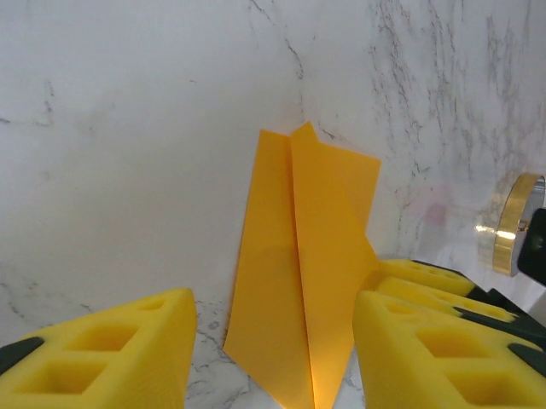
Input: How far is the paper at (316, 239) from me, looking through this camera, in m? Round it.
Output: About 0.17 m
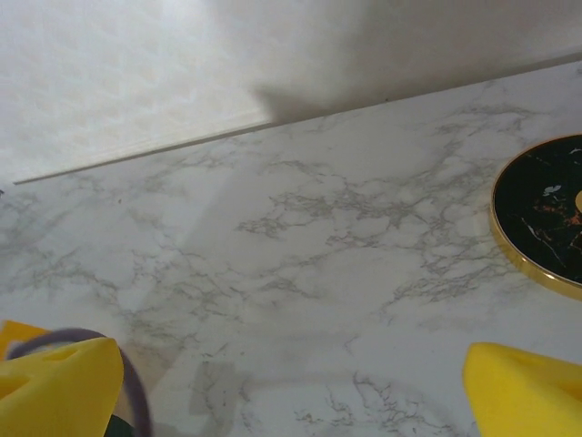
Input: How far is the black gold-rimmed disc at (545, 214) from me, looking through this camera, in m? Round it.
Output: About 0.29 m
